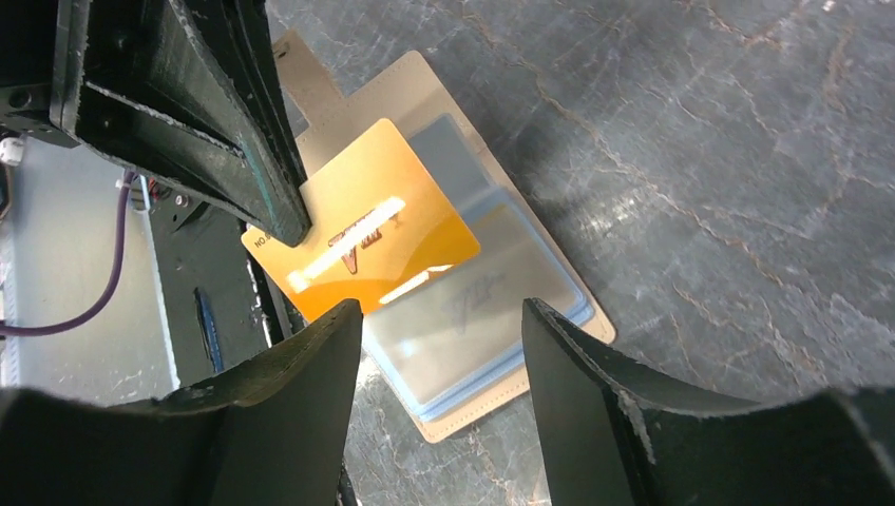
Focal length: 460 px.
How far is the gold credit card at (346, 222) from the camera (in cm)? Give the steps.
Physical span ≈ 5.2 cm
Edge pixels: (312, 176), (401, 294)
Apparent span = √((401 - 312)² + (294 - 176)²) = 148 px
Distance from the camera = focal length × physical span / apparent span = 460 × 5.2 / 148 = 16.2 cm
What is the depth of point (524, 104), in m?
0.226
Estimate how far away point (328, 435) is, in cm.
10.5
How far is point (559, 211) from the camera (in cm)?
21.0
